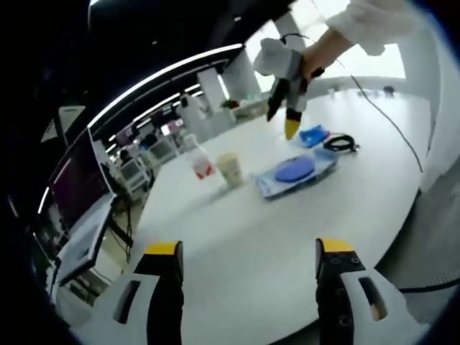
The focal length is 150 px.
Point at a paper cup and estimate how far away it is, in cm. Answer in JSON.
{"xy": [227, 163], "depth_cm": 38.8}
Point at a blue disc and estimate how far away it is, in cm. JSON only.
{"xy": [296, 169], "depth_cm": 36.2}
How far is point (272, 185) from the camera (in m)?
0.347
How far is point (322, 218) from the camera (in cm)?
23.1
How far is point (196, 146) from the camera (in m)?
0.366
